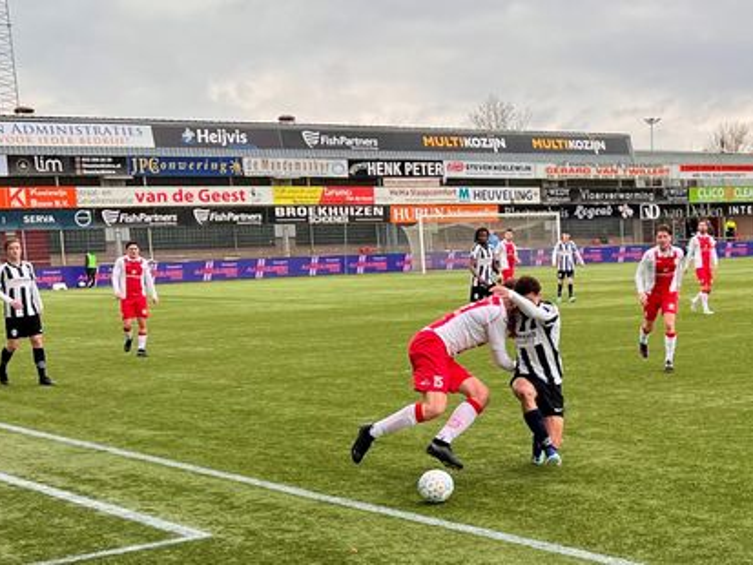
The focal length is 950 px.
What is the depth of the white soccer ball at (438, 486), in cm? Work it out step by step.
Endpoints: (416, 486), (455, 486)
Actual size ≈ 26.6 cm
Apparent size = 455 - 416 = 39 px
Depth = focal length × actual size / apparent size = 950 × 26.6 / 39 = 647.9 cm
